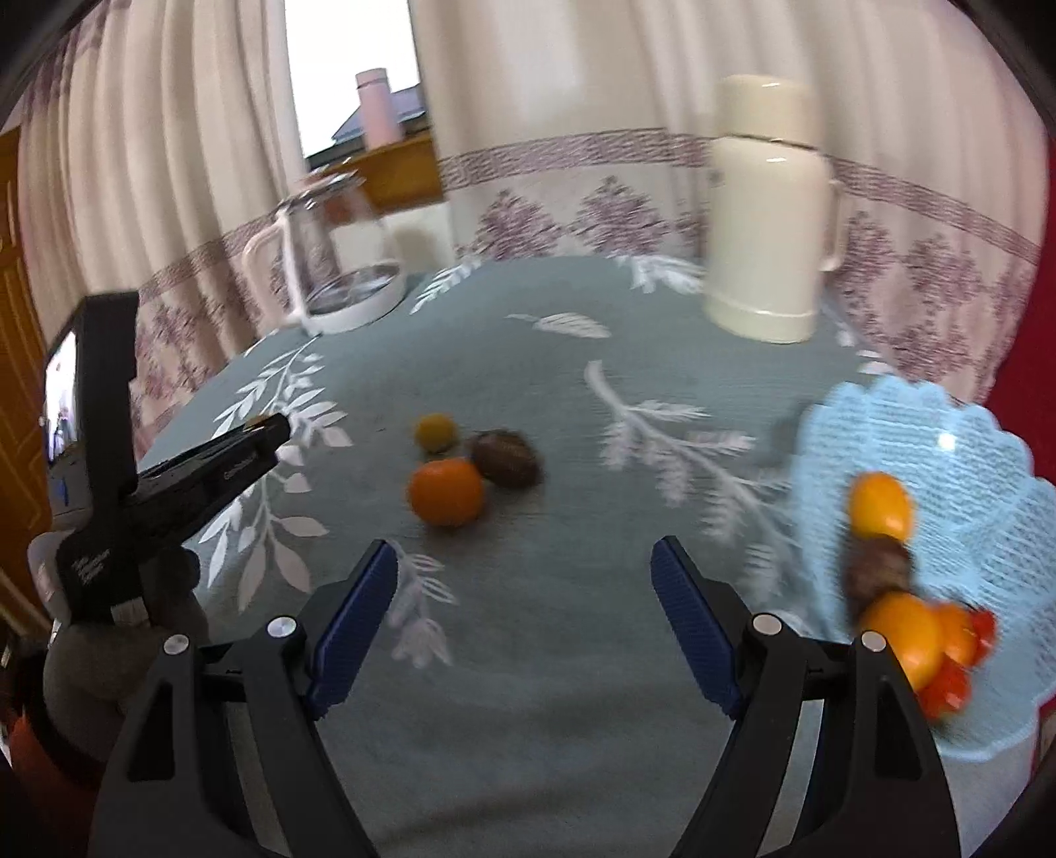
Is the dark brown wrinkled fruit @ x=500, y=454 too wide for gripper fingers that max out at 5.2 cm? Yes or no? no
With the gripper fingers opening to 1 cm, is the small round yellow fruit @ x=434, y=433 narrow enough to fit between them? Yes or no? no
